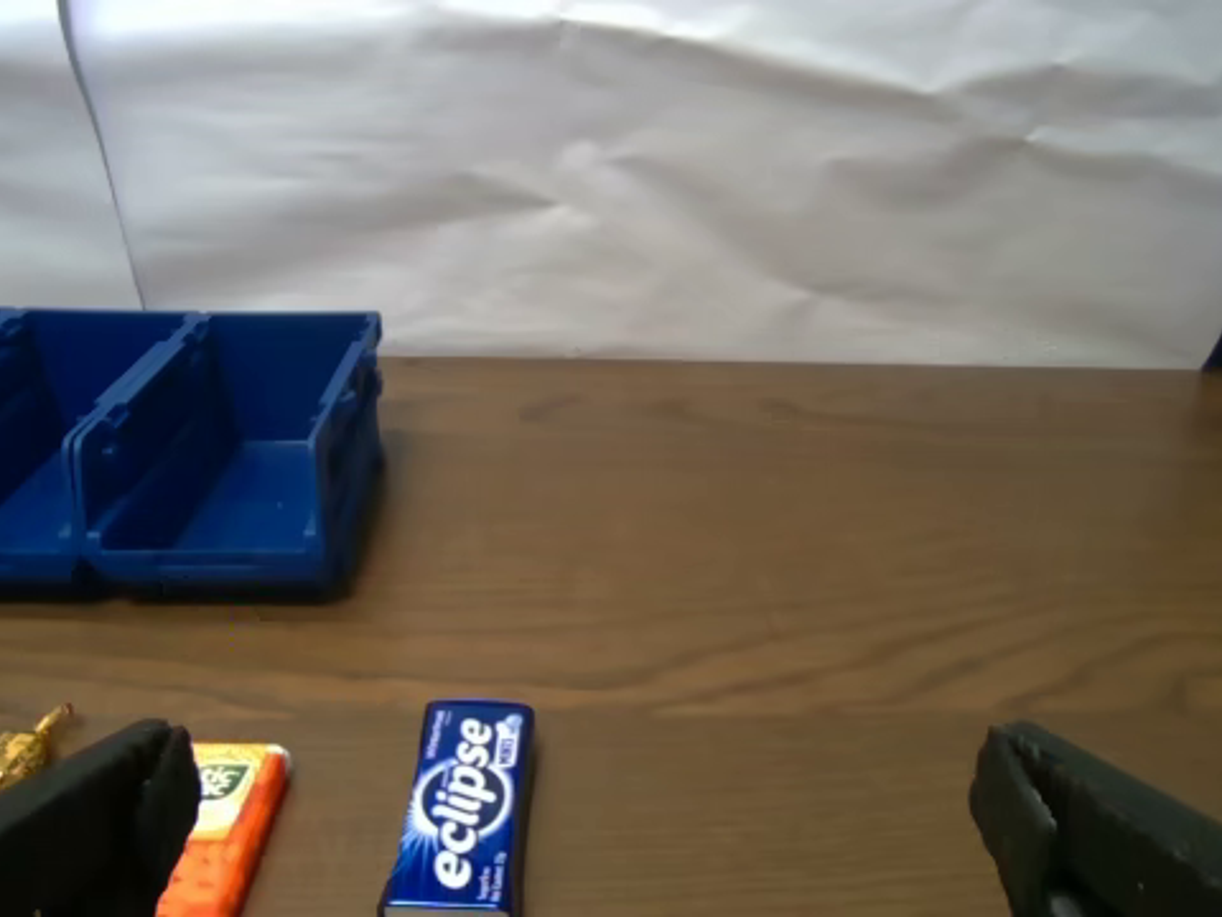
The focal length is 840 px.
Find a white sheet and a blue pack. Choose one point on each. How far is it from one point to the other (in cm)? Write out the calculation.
White sheet: at (767, 179), depth: about 56.2 cm
Blue pack: at (456, 874), depth: about 24.2 cm
Offset in the image plane: about 34.9 cm
Depth offset = 56.2 - 24.2 = 32.0 cm
Total distance = sqrt(offset in the image plane^2 + depth offset^2) = sqrt(34.9^2 + 32.0^2) = 47.3 cm
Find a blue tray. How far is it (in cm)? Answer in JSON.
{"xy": [230, 457], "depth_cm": 47.4}
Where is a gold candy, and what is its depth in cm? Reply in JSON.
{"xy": [16, 755], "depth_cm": 28.5}
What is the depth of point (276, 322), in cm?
46.0
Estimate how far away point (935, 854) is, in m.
0.277
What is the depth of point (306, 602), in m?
0.376
